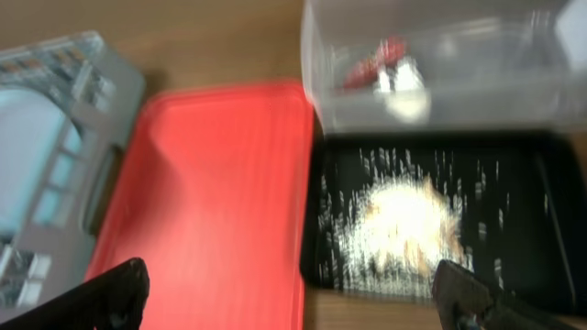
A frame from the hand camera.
Q: What's the approach-axis offset to the shallow black rectangular tray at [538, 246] from the fingertips?
A: 167 millimetres.
Q: Does the shallow black rectangular tray lie left or right of the jaws?
A: Right.
